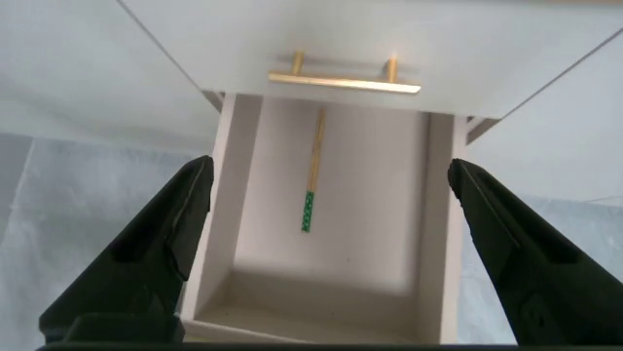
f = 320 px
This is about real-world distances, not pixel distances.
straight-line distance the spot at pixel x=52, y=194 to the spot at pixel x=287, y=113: 35.1 in
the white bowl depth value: not in frame
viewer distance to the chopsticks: 23.8 in
